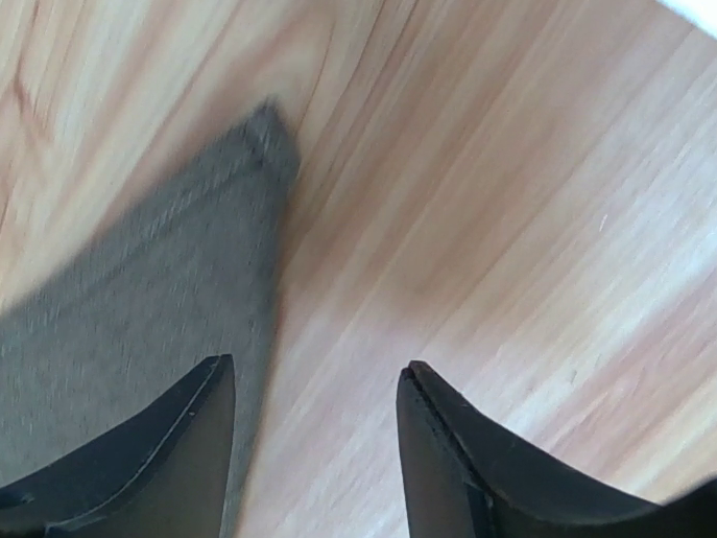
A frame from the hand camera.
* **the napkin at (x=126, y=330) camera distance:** 19cm
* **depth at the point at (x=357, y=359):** 18cm
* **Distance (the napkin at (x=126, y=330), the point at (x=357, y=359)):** 7cm
